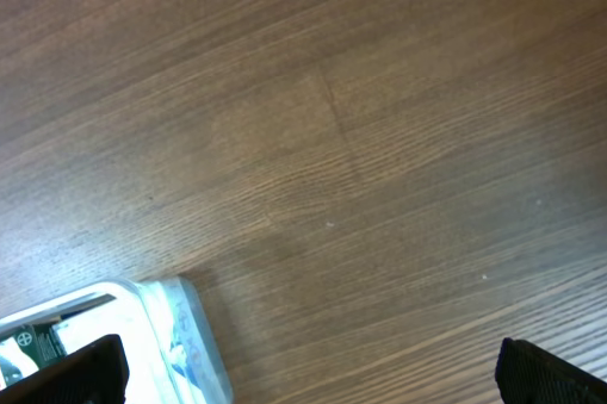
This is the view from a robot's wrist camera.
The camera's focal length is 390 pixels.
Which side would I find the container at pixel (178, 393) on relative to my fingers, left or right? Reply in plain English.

For the container at pixel (178, 393), it's left.

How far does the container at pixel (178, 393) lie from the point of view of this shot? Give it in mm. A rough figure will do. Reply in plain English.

It's about 251 mm away.

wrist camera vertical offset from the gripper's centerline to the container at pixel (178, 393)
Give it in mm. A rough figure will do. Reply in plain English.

140 mm down relative to the gripper axis.

